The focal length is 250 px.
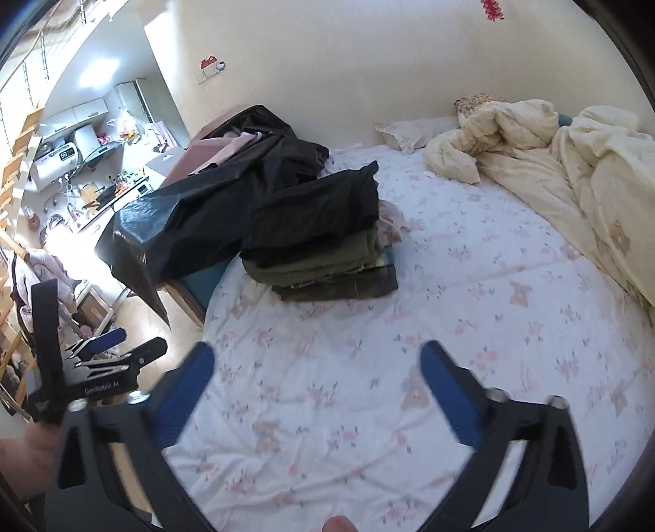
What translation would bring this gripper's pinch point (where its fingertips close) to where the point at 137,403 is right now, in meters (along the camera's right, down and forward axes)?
(-0.064, 0.009, -0.067)

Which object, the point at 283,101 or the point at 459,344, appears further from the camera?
the point at 283,101

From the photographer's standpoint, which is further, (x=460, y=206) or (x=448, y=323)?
(x=460, y=206)

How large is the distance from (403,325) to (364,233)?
17.6 cm

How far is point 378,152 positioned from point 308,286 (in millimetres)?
972

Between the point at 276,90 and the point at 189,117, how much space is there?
617mm

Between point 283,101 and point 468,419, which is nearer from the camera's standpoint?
point 468,419

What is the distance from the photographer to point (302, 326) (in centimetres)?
49.1

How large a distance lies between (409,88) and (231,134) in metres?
1.055

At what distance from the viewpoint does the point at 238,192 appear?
753 mm

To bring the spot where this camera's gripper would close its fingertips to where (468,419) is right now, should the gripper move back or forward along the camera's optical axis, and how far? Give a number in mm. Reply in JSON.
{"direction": "back", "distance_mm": 65}

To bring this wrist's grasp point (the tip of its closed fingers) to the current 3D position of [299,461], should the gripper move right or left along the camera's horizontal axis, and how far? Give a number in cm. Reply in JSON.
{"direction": "left", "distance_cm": 2.8}

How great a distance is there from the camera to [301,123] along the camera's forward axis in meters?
1.316

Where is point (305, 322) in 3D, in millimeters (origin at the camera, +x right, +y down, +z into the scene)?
(-25, 100, 497)

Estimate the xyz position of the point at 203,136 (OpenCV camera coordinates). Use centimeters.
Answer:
(-63.4, -75.4, 115.6)

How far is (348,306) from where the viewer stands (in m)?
0.496

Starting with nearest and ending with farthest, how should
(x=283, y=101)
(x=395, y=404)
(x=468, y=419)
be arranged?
(x=468, y=419), (x=395, y=404), (x=283, y=101)

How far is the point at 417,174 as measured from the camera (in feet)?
2.770

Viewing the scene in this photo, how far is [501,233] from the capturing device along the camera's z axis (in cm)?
47.8

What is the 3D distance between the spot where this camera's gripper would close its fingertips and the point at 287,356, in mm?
343

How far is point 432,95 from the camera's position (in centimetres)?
109.6

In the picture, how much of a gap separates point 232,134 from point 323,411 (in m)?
1.386

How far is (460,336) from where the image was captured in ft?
1.179

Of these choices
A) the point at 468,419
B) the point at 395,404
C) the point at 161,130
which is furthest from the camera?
the point at 161,130

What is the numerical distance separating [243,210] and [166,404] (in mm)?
745

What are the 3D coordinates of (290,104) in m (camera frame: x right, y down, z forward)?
(-0.162, -0.981, 1.241)

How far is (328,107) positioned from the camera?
4.074 ft
